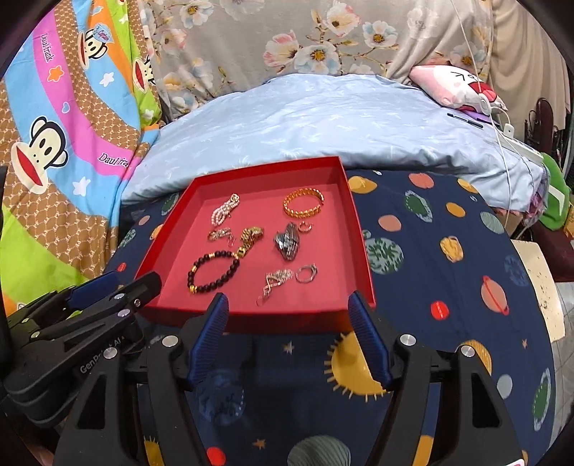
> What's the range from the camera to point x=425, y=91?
27.1 inches
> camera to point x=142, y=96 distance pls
25.9 inches
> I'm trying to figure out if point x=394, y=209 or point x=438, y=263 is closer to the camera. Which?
point x=438, y=263
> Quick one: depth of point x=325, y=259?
9.5 inches
